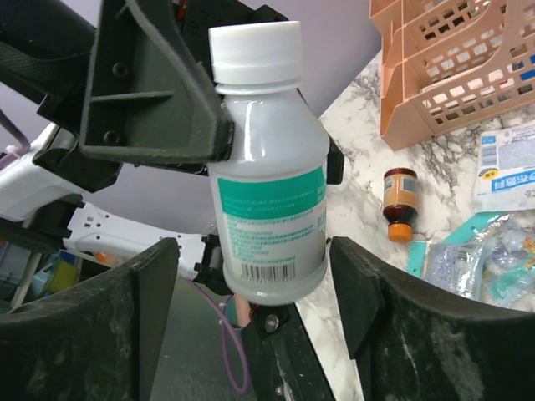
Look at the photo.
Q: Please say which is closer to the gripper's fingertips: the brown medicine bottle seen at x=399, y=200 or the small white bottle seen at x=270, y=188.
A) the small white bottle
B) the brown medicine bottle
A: A
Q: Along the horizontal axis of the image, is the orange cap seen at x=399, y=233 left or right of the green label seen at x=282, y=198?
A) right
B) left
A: A
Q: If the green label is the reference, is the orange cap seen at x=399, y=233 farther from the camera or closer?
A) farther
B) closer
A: A
